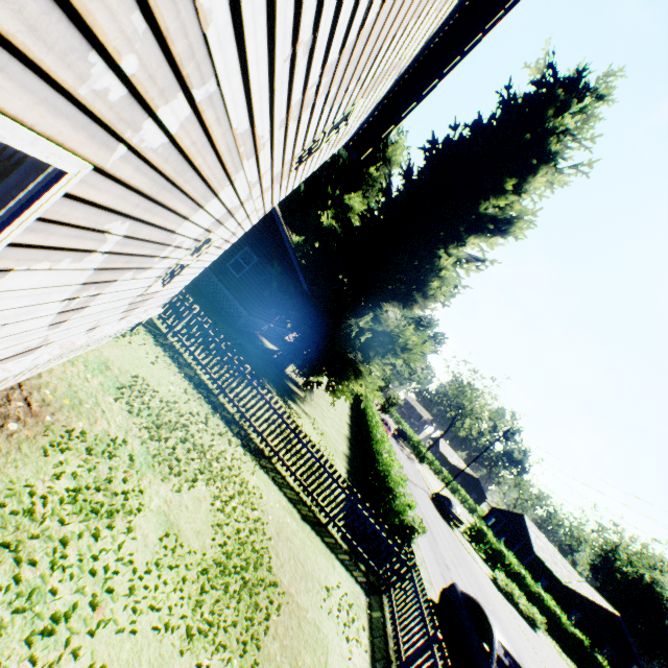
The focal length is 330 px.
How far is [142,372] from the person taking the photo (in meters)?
7.77

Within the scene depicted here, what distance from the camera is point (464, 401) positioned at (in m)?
75.6

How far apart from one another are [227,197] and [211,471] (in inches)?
216

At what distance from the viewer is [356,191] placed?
3209 centimetres

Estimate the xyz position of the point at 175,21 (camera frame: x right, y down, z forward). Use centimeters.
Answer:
(-73, -145, 155)

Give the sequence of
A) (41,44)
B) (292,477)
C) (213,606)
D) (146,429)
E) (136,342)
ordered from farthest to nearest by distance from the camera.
1. (292,477)
2. (136,342)
3. (146,429)
4. (213,606)
5. (41,44)

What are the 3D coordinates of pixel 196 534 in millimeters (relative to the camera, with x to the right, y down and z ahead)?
(-2270, 3323, 5523)

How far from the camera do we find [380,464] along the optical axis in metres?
15.9

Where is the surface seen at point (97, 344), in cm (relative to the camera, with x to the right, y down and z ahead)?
(-500, 23, 707)

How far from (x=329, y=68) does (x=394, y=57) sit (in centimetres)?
241

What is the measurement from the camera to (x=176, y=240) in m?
4.60

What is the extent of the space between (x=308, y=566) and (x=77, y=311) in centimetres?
698

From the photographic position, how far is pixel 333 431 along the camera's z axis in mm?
20047

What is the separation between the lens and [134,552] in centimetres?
437

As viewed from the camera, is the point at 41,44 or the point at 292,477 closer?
the point at 41,44

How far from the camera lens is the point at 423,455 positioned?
60625 millimetres

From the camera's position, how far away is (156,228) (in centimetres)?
360

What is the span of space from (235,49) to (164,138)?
0.73 meters

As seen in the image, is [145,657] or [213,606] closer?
[145,657]

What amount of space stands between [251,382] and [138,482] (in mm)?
5010

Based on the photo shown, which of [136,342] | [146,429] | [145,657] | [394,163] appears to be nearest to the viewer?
[145,657]

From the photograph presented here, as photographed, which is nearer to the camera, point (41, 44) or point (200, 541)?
point (41, 44)

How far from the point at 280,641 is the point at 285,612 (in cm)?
56
